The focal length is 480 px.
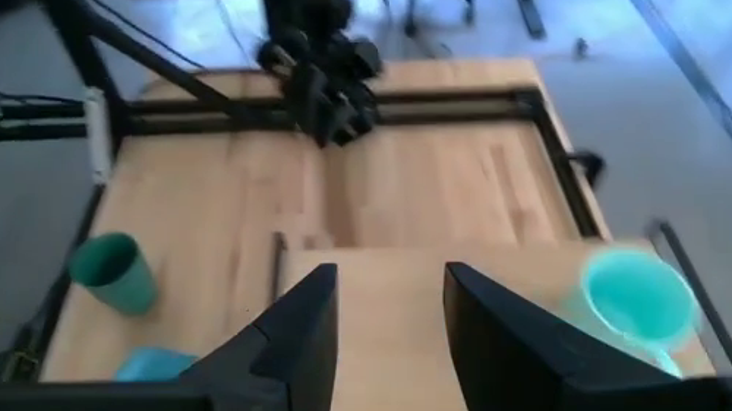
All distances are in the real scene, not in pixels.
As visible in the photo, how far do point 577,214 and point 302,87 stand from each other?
1.486ft

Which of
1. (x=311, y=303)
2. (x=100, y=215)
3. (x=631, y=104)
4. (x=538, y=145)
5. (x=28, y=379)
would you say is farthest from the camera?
(x=631, y=104)

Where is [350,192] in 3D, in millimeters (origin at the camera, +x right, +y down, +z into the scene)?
(-25, -21, 752)

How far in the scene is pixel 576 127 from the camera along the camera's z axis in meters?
2.203

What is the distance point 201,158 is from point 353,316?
0.461 m

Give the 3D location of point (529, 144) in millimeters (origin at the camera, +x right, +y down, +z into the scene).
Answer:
(279, -106, 822)

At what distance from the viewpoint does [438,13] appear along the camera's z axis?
276.8 cm

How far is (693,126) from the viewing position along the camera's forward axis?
2.221 meters

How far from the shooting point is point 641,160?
2088 mm

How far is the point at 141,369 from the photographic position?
21.31 inches

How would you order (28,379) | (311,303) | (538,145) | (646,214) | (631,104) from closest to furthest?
1. (311,303)
2. (28,379)
3. (538,145)
4. (646,214)
5. (631,104)

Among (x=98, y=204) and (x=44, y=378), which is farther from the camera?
(x=98, y=204)

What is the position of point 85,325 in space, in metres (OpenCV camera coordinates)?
(-0.369, 0.158, 0.612)

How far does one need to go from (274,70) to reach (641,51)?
263.6 centimetres

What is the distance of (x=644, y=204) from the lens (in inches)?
76.45

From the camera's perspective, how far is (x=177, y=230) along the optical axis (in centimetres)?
70.7

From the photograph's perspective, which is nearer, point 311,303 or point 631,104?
point 311,303

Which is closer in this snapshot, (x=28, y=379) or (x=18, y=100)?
(x=28, y=379)

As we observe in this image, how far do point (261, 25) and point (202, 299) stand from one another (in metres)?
0.768

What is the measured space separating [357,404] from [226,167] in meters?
0.492

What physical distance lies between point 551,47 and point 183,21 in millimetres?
2091

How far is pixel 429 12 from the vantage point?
9.110ft

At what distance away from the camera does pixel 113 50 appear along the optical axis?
762mm
